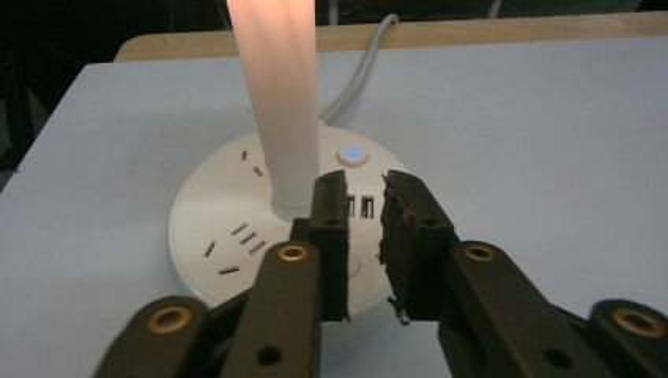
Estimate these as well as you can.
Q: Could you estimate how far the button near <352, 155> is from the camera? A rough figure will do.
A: It's 7 in away.
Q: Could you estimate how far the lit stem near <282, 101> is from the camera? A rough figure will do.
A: It's 4 in away.
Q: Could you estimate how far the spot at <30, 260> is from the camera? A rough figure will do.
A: It's 7 in away.
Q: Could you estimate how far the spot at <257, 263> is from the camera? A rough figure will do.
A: It's 5 in away.
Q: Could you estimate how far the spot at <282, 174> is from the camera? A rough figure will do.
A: It's 5 in away.
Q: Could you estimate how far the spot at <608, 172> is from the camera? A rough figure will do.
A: It's 8 in away.
